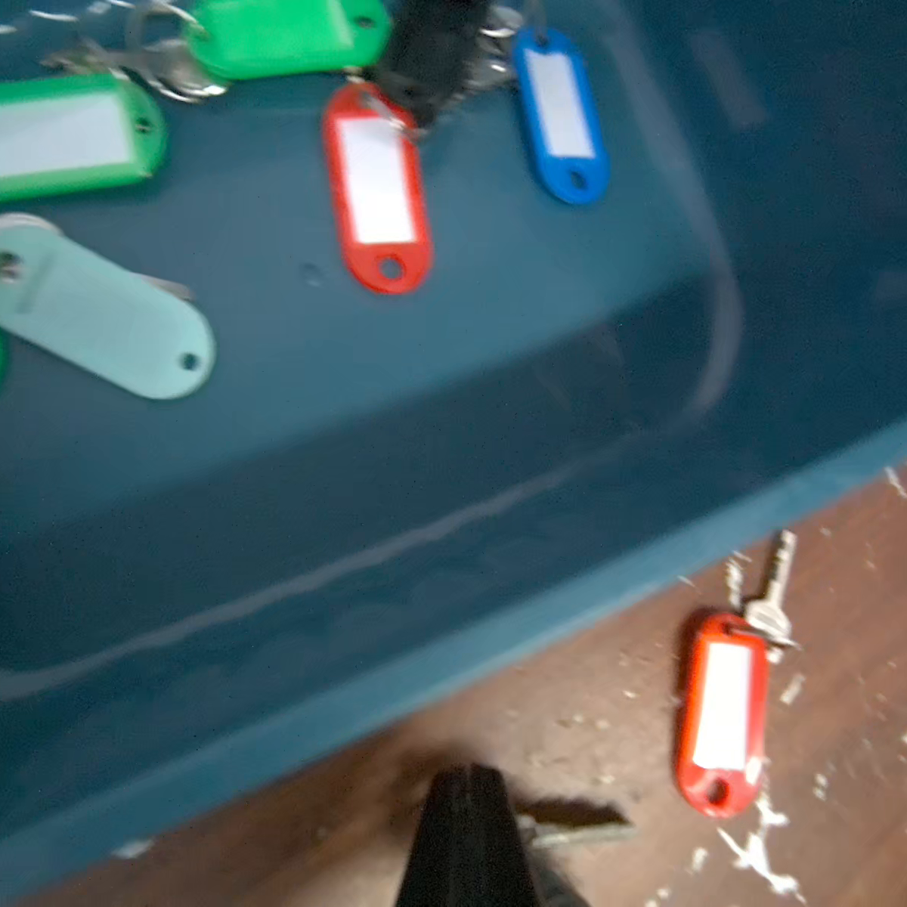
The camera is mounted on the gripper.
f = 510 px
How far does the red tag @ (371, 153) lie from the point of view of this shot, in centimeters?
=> Approximately 12.6 cm.
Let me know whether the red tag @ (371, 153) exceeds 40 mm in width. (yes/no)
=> No.
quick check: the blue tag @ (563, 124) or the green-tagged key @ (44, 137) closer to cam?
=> Closer: the green-tagged key
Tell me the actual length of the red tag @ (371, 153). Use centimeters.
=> Roughly 5.1 cm at its longest.
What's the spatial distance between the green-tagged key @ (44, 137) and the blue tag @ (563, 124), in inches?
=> ~4.9 in
